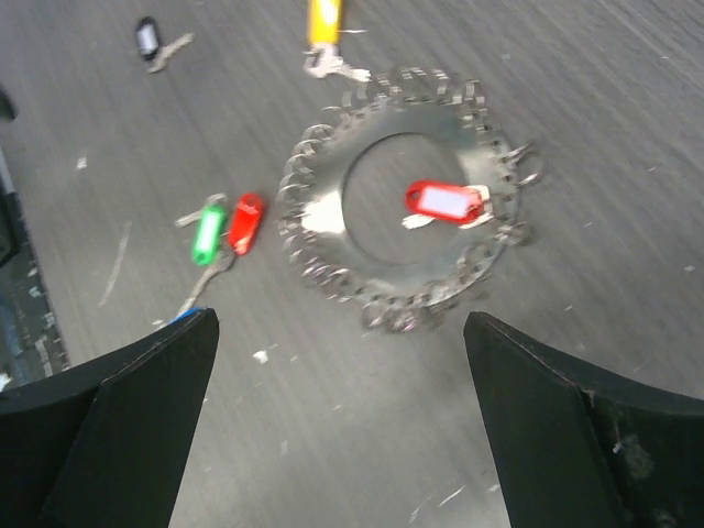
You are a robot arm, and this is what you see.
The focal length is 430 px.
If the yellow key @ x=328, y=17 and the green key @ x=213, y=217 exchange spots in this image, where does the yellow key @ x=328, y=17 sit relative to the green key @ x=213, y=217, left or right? left
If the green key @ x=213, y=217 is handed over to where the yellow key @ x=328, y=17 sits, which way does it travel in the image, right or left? right
